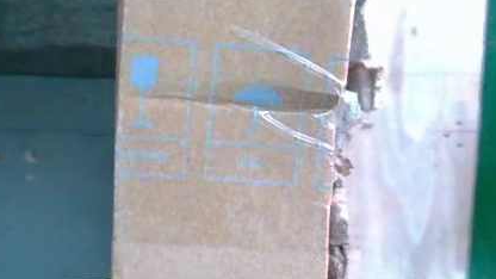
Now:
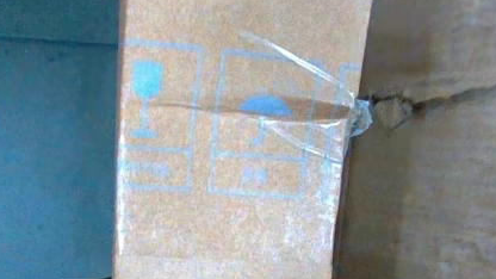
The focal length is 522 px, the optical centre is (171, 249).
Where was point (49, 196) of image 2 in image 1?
[83, 224]
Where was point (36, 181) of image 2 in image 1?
[75, 215]
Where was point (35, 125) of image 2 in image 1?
[74, 180]
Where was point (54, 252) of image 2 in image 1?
[86, 259]
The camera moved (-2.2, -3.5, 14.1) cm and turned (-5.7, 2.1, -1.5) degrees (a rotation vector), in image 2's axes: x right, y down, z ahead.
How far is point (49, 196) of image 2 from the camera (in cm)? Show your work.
In image 1: (83, 224)
Lens distortion: small
Corrected for the turn = (83, 224) rotated by (5.7, -2.1, 1.5) degrees = (64, 169)
Parallax in y = 169 - 196 = -27 px
Pixels from centre = 169 - 249 = -80 px
Depth = (focal length × move down - pixels from centre × move ahead) / parallax = (522 × (-3.5) - (-80) × 14.1) / (-27) = (-1827 - (-1128)) / (-27) = -699 / (-27) = 25.9 cm
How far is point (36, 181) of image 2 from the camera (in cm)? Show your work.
In image 1: (75, 215)
Lens distortion: small
Corrected for the turn = (75, 215) rotated by (5.7, -2.1, 1.5) degrees = (55, 159)
Parallax in y = 159 - 181 = -22 px
Pixels from centre = 159 - 249 = -90 px
Depth = (focal length × move down - pixels from centre × move ahead) / parallax = (522 × (-3.5) - (-90) × 14.1) / (-22) = (-1827 - (-1269)) / (-22) = -558 / (-22) = 25.4 cm
